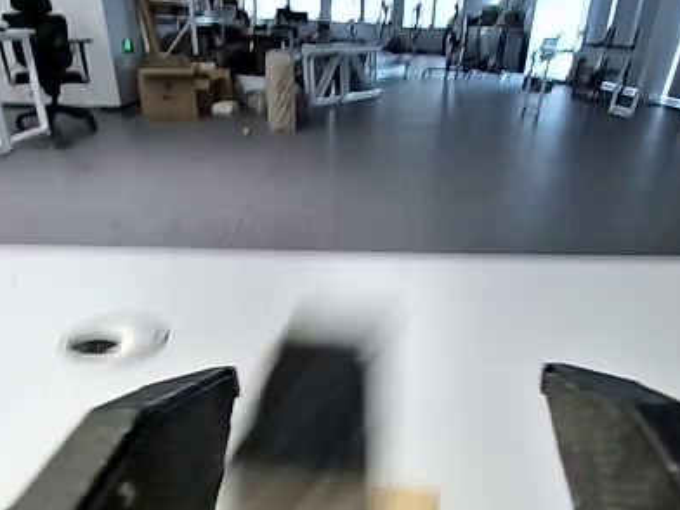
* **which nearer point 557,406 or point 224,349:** point 557,406
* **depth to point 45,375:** 28.7 cm
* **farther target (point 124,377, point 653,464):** point 124,377
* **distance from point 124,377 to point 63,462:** 23.9 cm
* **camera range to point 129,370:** 29.1 cm
